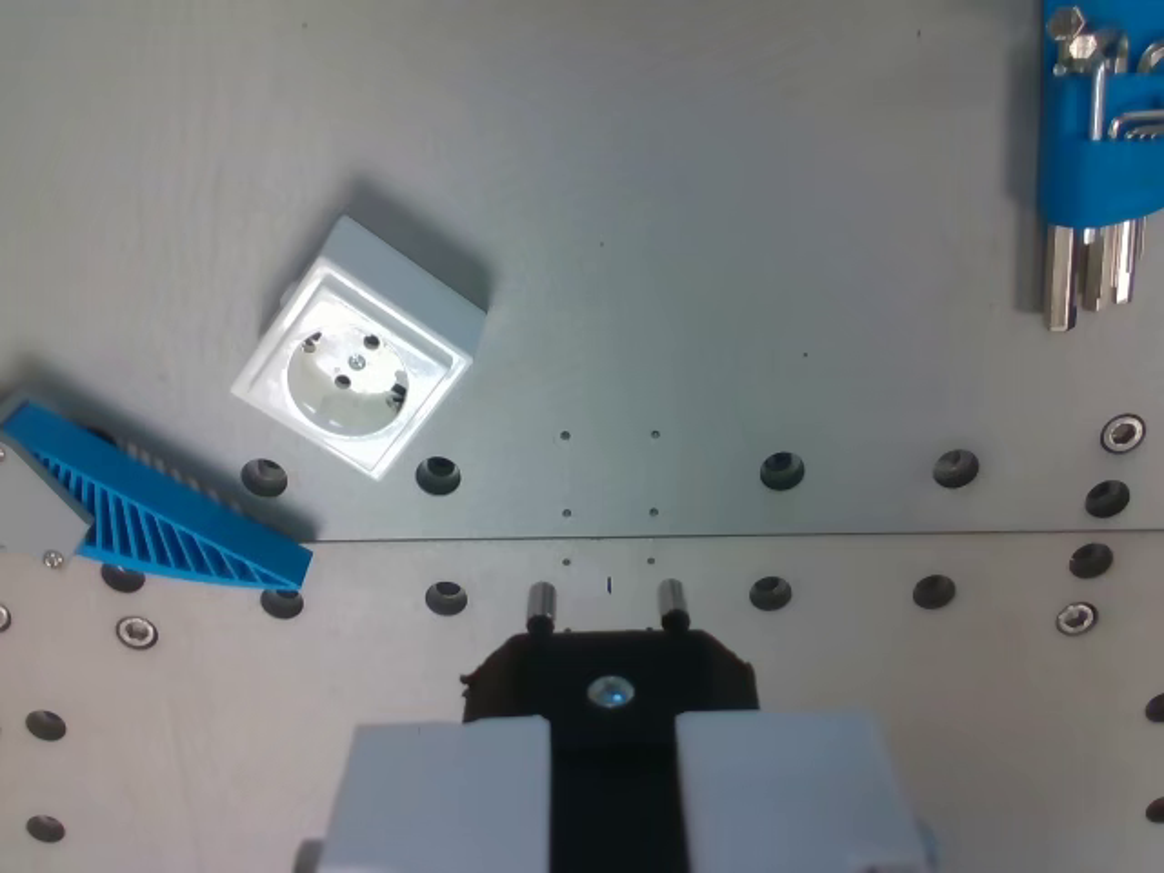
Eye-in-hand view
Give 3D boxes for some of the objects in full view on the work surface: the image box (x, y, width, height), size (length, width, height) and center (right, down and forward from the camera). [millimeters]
- white power socket: [231, 216, 253, 262], [60, 58, 50], [-75, -32, 395] mm

